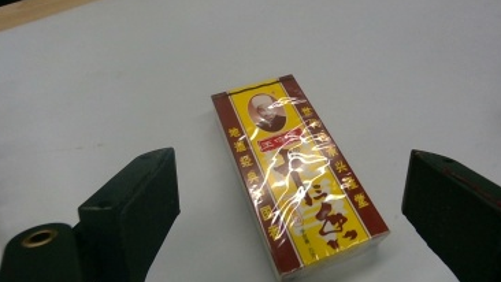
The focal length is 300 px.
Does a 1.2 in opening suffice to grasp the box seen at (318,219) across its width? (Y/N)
N

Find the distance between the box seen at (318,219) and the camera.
Looks like 5.7 in.

